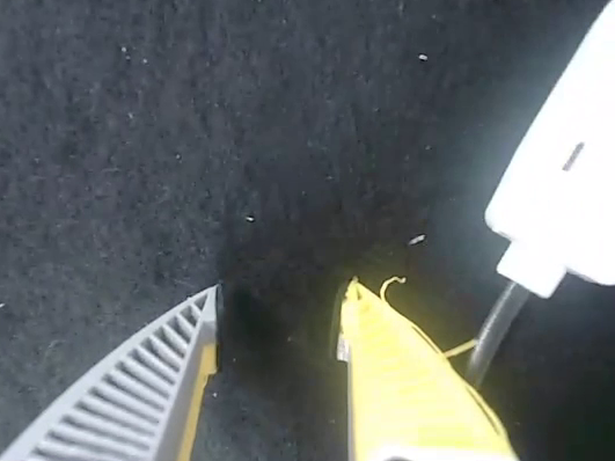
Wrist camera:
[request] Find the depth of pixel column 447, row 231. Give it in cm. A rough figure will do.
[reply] It's about 12 centimetres away.
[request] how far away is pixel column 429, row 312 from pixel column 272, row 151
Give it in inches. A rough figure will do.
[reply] I get 2 inches.
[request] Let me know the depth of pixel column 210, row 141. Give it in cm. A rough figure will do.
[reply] Approximately 12 centimetres.
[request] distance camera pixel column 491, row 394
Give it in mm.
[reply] 125 millimetres or so.
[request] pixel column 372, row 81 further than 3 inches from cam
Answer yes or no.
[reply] yes
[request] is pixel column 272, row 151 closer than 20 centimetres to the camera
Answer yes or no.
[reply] yes
